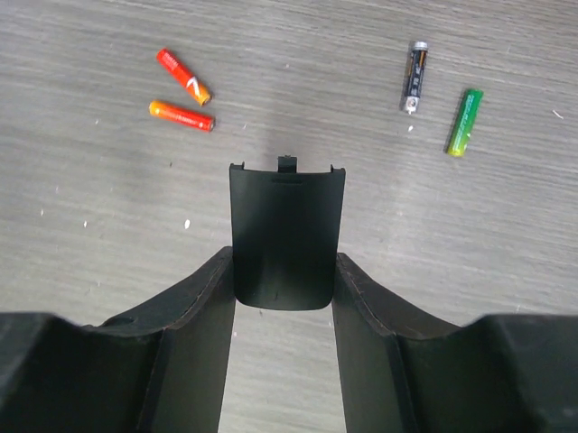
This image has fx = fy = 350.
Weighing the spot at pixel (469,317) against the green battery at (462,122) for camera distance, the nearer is the green battery at (462,122).
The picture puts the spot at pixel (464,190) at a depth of 24.5 cm.
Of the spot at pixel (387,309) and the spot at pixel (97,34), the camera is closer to the spot at pixel (387,309).
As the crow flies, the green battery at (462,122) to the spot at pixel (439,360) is 21.7 cm.
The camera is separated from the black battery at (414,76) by 22.2 cm.
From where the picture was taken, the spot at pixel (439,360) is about 4.7 cm away.
